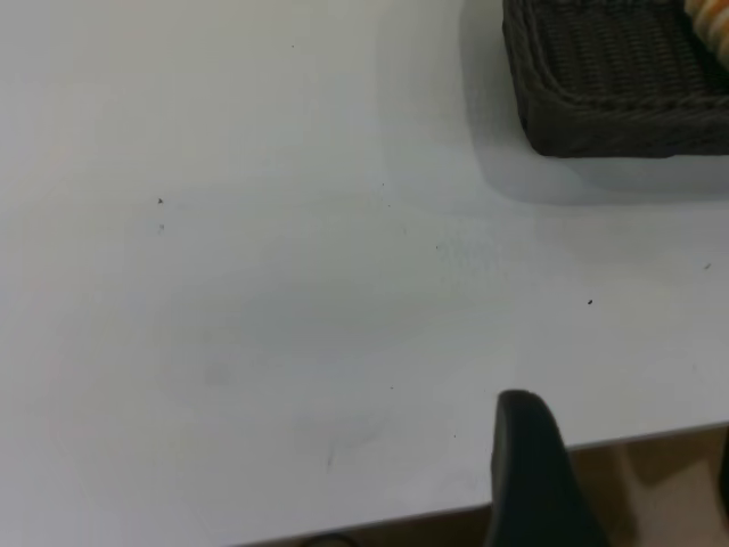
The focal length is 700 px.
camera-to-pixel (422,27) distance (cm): 55.7
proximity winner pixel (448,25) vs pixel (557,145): pixel (557,145)
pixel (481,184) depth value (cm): 49.7
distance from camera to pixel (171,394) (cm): 42.3
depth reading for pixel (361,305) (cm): 45.3
